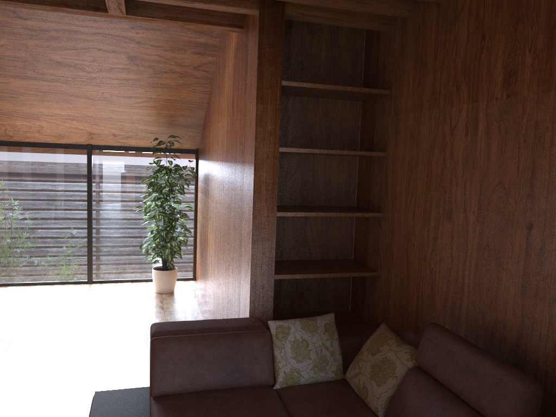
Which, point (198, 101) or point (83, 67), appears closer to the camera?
point (83, 67)

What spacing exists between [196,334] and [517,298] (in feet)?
4.99

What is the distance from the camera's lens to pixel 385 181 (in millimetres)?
3002

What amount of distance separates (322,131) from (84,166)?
318 centimetres

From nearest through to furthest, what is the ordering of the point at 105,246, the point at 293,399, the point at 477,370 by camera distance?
the point at 477,370 → the point at 293,399 → the point at 105,246

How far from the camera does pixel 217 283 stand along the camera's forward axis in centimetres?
408

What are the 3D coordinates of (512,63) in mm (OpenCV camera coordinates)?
(930, -607, 1973)

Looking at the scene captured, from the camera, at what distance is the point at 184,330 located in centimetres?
252

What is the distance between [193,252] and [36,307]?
1.78 meters

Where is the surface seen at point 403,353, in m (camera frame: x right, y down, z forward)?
(0.56, 0.67, 2.27)

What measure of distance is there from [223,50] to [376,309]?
2325 millimetres

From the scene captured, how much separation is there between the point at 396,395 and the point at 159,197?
364cm

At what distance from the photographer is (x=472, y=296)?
86.7 inches

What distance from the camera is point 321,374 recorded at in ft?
8.21

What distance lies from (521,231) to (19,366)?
10.6ft

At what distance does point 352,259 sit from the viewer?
11.3ft

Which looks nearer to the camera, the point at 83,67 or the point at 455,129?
the point at 455,129

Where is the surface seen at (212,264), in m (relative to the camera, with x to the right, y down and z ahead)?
(-0.68, 0.49, 4.42)

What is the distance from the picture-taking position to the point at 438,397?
6.42 ft

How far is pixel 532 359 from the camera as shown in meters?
1.86

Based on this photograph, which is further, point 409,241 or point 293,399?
point 409,241

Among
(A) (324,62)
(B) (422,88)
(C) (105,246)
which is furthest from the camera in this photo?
(C) (105,246)

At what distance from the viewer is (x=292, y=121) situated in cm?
323
